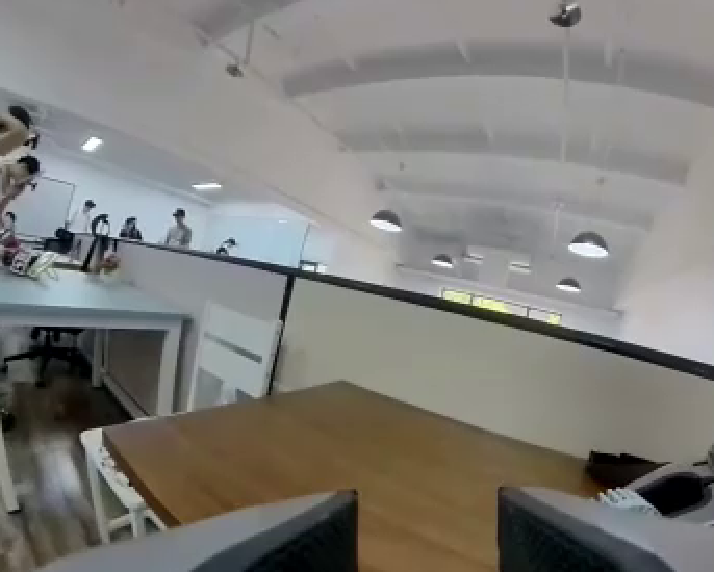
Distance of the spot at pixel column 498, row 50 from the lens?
9.1 feet
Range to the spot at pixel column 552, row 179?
13.6 feet
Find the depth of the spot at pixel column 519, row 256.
18.8 feet
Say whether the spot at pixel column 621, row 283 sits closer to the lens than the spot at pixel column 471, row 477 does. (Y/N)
N
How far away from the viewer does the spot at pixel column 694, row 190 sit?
8.5 feet
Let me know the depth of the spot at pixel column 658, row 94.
6.9 feet
